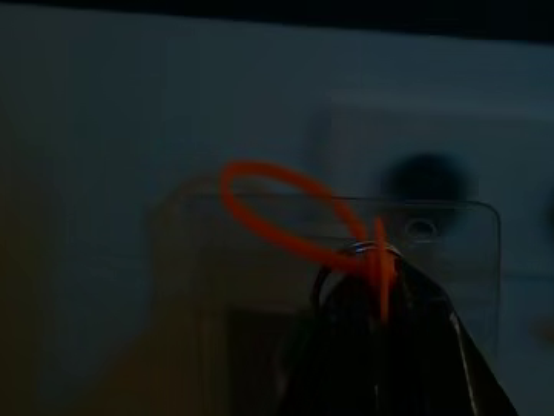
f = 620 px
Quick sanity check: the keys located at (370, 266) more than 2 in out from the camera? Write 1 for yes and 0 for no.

1

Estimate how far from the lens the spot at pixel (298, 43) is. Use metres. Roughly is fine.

0.14 m

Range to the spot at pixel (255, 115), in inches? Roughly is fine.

6 in

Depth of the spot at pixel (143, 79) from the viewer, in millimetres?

146 mm

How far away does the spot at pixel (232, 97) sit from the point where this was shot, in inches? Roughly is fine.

6 in

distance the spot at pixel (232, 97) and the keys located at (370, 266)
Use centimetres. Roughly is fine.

6 cm

